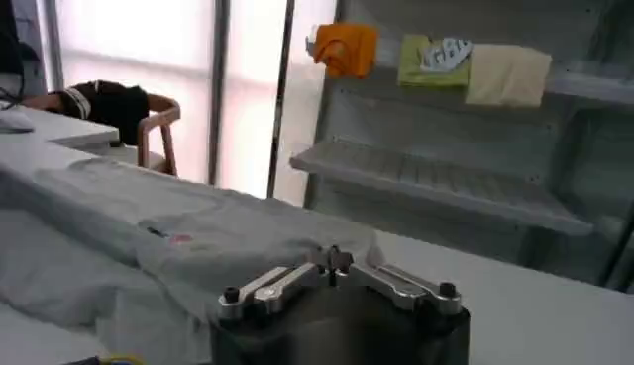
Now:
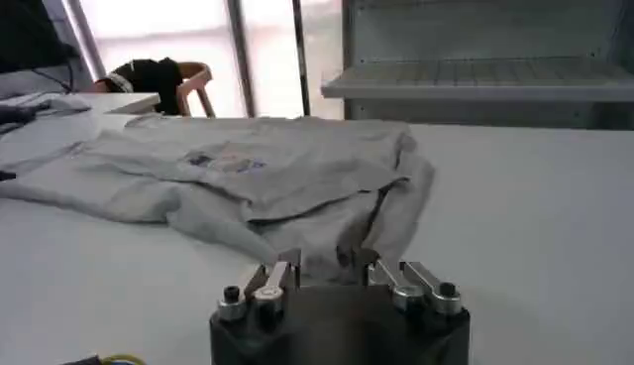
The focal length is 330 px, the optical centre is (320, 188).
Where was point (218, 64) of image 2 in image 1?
[189, 105]
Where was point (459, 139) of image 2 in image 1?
[424, 260]
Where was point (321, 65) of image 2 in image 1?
[294, 135]
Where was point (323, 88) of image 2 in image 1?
[292, 159]
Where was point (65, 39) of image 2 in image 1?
[27, 40]
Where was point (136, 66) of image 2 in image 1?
[101, 88]
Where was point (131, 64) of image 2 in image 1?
[95, 85]
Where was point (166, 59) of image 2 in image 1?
[136, 87]
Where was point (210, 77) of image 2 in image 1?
[178, 117]
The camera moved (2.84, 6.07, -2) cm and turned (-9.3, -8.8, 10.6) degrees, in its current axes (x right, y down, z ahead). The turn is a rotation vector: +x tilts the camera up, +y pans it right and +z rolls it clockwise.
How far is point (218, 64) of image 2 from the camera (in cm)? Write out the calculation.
Same point in image 1: (189, 105)
Lens distortion: small
With the camera's turn undone = (189, 105) rotated by (9.3, 8.8, -10.6) degrees = (222, 73)
Parallax in y = 73 − 64 = 9 px, too small to triangulate
Depth by eye ≈ 194.1 cm
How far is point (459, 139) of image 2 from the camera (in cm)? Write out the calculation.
Same point in image 1: (424, 260)
Lens distortion: small
With the camera's turn undone = (424, 260) rotated by (9.3, 8.8, -10.6) degrees = (488, 182)
Parallax in y = 182 − 139 = 43 px
Pixels from centre = 182 − 188 = -6 px
Depth = (focal length × move down − pixels from centre × move ahead) / parallax = (330 × 6.07 − (-6) × (-2)) / 43 = (2003.1 − 12) / 43 = 1991.1 / 43 = 46.3 cm
